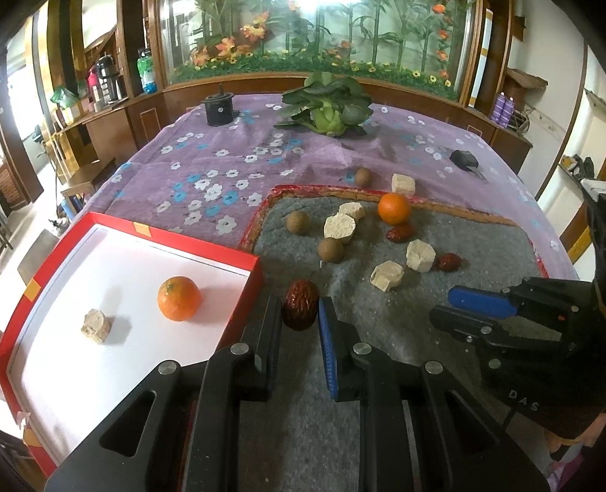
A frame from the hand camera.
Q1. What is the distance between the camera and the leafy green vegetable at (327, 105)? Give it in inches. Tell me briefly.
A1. I'd say 14.0 in.

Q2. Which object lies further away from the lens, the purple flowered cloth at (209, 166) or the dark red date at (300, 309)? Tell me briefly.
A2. The purple flowered cloth is farther.

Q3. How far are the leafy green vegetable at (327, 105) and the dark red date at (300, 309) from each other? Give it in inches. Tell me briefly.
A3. About 14.4 in.

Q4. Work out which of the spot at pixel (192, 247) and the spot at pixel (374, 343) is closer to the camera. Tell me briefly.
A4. It's the spot at pixel (374, 343).

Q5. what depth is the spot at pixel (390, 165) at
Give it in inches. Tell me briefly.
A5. Close to 11.4 in.

